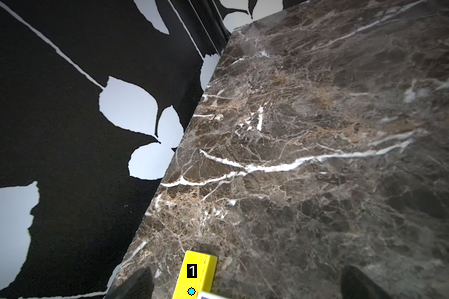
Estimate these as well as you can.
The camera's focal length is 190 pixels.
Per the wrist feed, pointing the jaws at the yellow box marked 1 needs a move down.
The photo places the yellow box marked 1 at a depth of 16.2 centimetres.
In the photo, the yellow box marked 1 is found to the left of the gripper.
